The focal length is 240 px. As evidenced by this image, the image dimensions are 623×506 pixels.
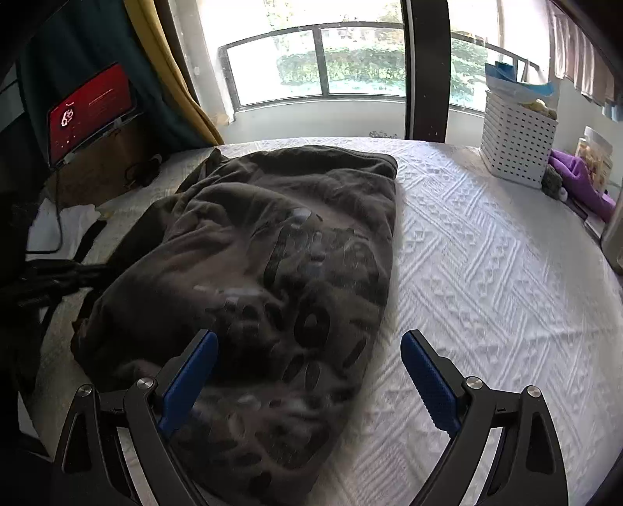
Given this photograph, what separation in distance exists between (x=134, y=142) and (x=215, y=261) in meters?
0.391

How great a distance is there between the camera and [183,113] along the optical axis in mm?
327

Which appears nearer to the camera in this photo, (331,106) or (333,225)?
(333,225)

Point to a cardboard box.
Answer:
(97,175)

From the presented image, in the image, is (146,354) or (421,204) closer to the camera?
(146,354)

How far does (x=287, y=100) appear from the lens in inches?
60.17

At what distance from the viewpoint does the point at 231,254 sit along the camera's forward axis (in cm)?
16.3

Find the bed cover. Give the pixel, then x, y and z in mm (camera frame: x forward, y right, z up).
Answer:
(486, 272), at (154, 142, -5)

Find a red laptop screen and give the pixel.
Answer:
[90,113]

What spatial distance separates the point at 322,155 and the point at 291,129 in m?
1.685

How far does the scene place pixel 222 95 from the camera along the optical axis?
4.763 ft

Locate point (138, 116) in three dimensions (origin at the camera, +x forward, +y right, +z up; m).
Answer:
(0.296, -0.320, 0.280)

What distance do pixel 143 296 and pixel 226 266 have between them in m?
0.061

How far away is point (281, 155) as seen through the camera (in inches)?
10.03

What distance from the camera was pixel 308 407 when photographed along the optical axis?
0.107m

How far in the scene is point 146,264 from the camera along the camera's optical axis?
0.136 m

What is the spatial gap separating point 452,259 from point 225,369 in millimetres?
181

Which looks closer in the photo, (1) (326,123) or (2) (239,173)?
(2) (239,173)

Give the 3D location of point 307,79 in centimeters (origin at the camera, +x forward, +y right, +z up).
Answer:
(138.1, -1.2, 139.0)

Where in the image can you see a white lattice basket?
(513, 152)

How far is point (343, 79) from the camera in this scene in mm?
1334
